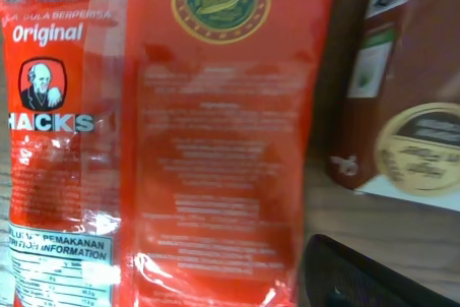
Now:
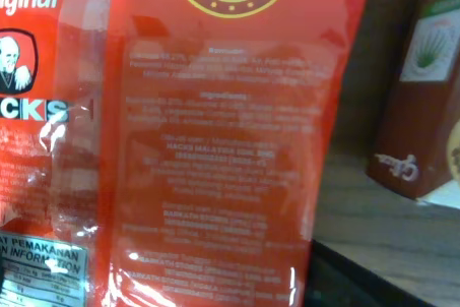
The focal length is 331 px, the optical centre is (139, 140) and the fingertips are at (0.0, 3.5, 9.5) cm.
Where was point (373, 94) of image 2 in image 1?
[328, 107]
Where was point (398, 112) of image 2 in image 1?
[346, 122]
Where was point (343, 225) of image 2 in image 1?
[308, 214]
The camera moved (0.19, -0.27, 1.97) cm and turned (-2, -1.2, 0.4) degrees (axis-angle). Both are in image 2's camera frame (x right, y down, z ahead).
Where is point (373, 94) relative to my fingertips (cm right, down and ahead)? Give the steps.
Match in image 1: (328, 107)
Lens distortion: small
With the camera's turn undone = (328, 107) rotated by (2, 1.2, -0.4) degrees = (338, 93)
Disparity in x = 338 - 373 = -35 px
Pixels from centre = 338 - 139 = 199 px
Depth = (focal length × move right - pixels from centre × move ahead) / disparity = (331 × 0.19 - 199 × 1.97) / (-35) = (62.89 - 392.03) / (-35) = -329.14 / (-35) = 9.4 cm
Right of the camera = (x - centre x) × depth / focal length = (373 - 139) × 9.4 / 331 = 6.6 cm
Down from the camera = (y - centre y) × depth / focal length = (94 - 140) × 9.4 / 331 = -1.3 cm
From the fingertips = (right, down, depth) - fingertips = (6.6, -1.3, 9.4) - (0.0, 3.5, 9.5) = (6.6, -4.8, -0.1) cm
If I closed now, would that point be between the fingertips? no
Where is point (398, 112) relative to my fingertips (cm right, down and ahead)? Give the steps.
Match in image 1: (346, 122)
Lens distortion: small
With the camera's turn undone = (346, 122) rotated by (2, 1.2, -0.4) degrees = (356, 109)
Disparity in x = 356 - 398 = -42 px
Pixels from centre = 356 - 139 = 217 px
Depth = (focal length × move right - pixels from centre × move ahead) / disparity = (331 × 0.19 - 217 × 1.97) / (-42) = (62.89 - 427.49) / (-42) = -364.6 / (-42) = 8.7 cm
Right of the camera = (x - centre x) × depth / focal length = (398 - 139) × 8.7 / 331 = 6.8 cm
Down from the camera = (y - centre y) × depth / focal length = (112 - 140) × 8.7 / 331 = -0.7 cm
From the fingertips = (right, down, depth) - fingertips = (6.8, -0.7, 8.7) - (0.0, 3.5, 9.5) = (6.8, -4.2, -0.8) cm
If I closed now, would that point be between the fingertips? no
